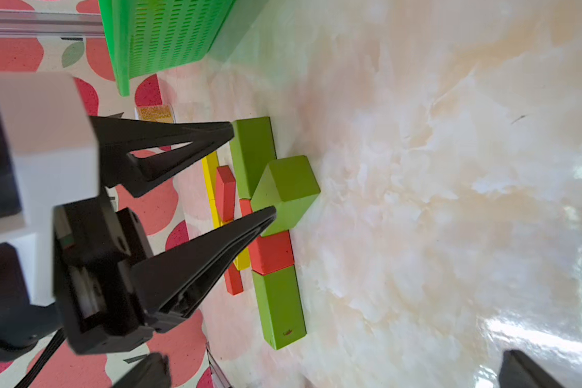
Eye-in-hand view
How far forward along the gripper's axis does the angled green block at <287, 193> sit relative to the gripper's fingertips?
14.2 cm in the pointing direction.
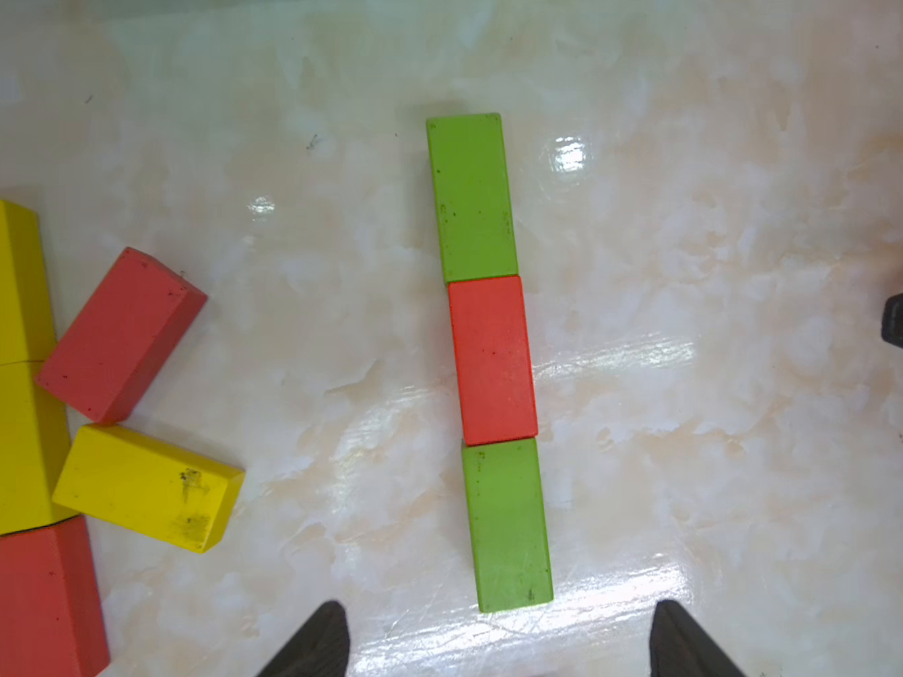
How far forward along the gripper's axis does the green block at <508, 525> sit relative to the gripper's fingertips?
6.8 cm in the pointing direction.
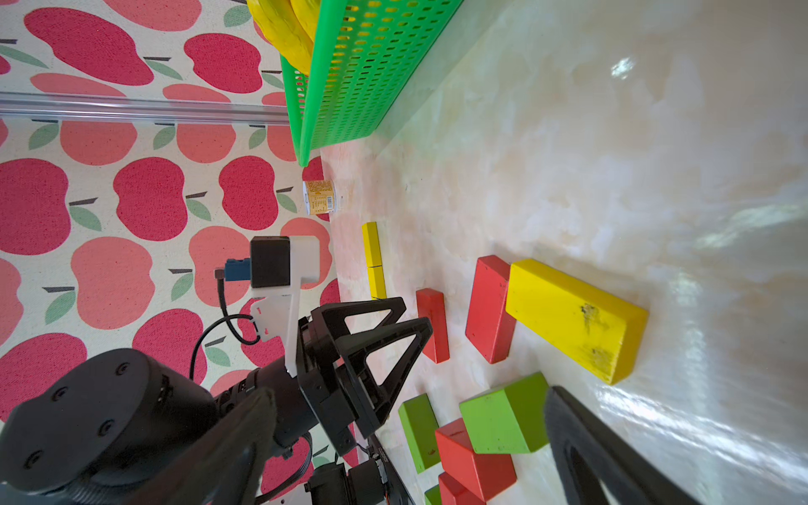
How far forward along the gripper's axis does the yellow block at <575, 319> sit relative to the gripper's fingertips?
3.9 cm in the pointing direction.
